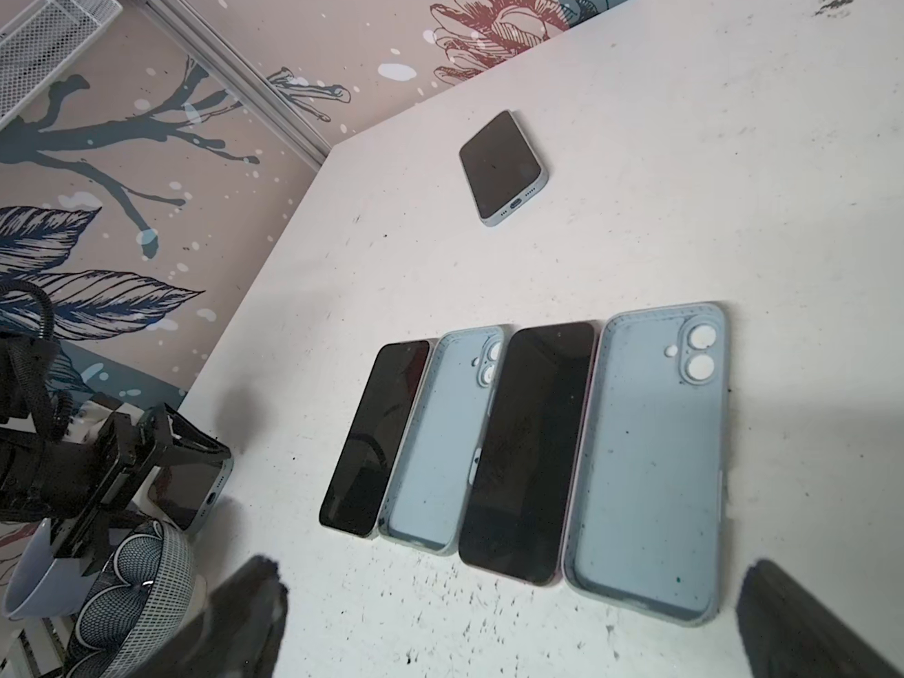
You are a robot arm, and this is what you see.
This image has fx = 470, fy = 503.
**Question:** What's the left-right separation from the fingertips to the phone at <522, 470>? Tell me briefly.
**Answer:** I'd say 0.008 m right.

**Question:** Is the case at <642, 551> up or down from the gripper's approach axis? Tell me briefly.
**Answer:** It's down in the gripper's frame.

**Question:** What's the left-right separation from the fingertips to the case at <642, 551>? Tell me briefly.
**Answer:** I'd say 0.065 m right.

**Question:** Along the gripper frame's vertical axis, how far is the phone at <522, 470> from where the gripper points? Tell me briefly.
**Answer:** It's 0.114 m down.

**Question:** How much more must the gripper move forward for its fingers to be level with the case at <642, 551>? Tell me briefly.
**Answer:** Approximately 0.092 m.

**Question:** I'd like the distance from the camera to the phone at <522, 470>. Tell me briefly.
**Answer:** Roughly 0.279 m.

